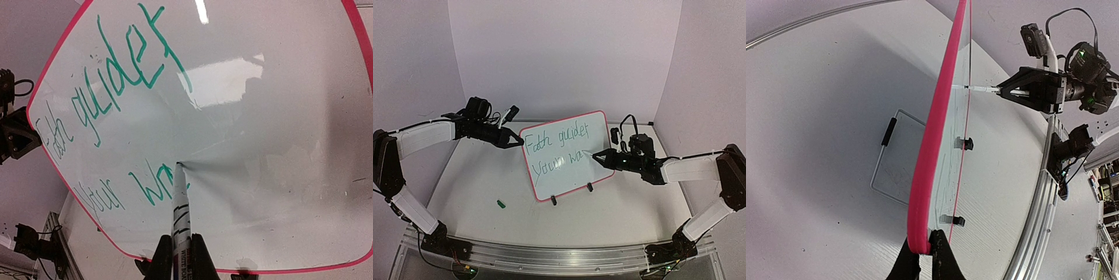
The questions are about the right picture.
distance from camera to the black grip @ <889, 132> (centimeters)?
About 33.4 cm.

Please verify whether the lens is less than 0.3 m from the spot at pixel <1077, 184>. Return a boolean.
False

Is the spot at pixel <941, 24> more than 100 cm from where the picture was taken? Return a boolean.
False

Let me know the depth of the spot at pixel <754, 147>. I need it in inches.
About 8.7 in.

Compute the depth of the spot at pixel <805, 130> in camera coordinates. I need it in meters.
About 0.271 m.

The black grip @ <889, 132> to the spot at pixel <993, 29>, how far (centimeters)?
About 58.7 cm.

